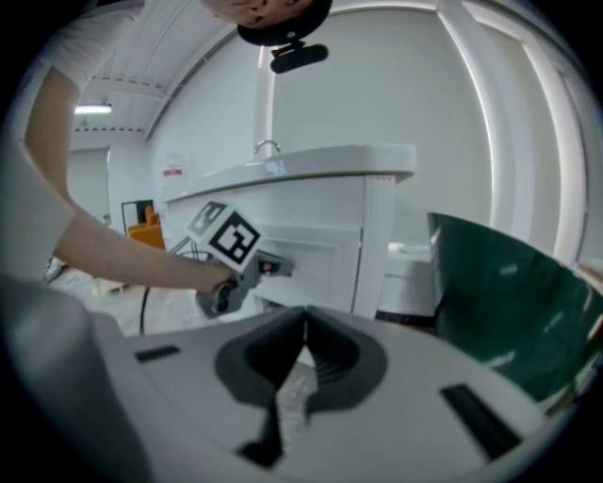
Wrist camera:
Q: please estimate depth for the spot at pixel column 429, row 277
A: 0.615 m
Q: the depth at the sink counter seen at column 310, row 166?
A: 0.241 m
Q: Along the viewing direction, how far away is the spot at pixel column 197, row 181?
A: 0.362 m
